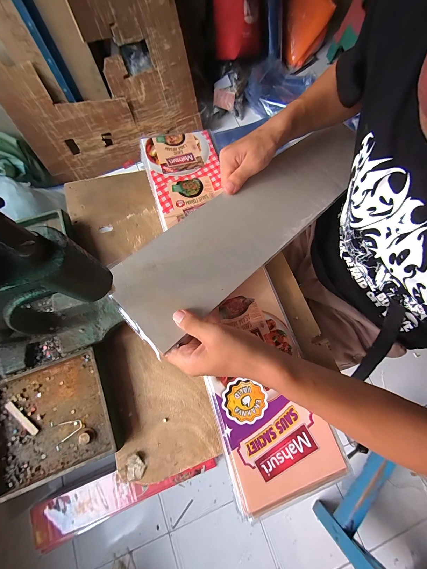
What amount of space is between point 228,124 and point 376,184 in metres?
1.438

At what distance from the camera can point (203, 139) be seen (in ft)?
1.437

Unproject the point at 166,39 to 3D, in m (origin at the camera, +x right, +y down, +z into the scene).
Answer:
(-0.210, -1.123, 1.045)

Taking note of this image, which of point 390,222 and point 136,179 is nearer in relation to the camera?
point 390,222

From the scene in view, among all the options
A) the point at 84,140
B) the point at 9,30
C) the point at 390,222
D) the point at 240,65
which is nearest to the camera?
the point at 390,222

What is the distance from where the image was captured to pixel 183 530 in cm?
88.4

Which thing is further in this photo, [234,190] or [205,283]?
[234,190]

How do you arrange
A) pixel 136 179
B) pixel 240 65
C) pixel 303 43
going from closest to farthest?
pixel 136 179 < pixel 240 65 < pixel 303 43

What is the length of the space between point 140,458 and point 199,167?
0.452 metres

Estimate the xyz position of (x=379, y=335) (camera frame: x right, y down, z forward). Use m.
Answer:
(0.294, 0.089, 0.401)

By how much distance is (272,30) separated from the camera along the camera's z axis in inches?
59.57

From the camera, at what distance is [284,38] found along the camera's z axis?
60.86 inches

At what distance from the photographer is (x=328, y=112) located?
0.377 meters

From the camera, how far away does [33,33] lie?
851 mm

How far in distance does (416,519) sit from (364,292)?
121.5 cm

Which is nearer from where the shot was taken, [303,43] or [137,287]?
[137,287]

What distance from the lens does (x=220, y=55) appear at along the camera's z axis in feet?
4.813

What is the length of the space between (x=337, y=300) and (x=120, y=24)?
137.3 centimetres

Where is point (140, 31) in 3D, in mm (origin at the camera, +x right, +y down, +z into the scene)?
(-311, -1093, 990)

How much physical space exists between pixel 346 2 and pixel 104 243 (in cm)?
257.7

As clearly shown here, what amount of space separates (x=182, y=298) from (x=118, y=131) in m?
1.261

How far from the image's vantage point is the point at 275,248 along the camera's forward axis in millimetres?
332

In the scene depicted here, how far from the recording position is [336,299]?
0.431 m
